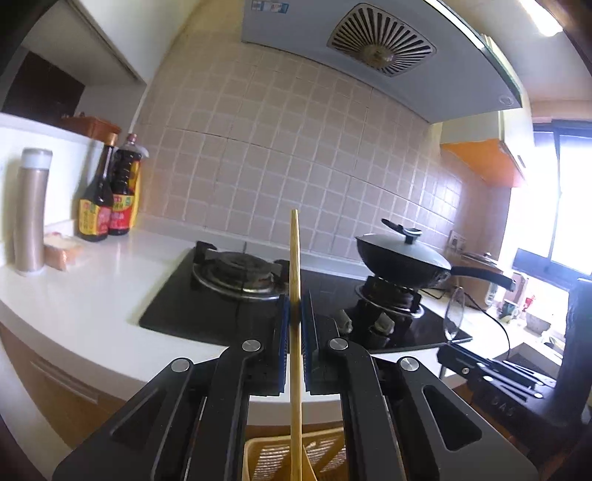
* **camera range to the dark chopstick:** Not in view
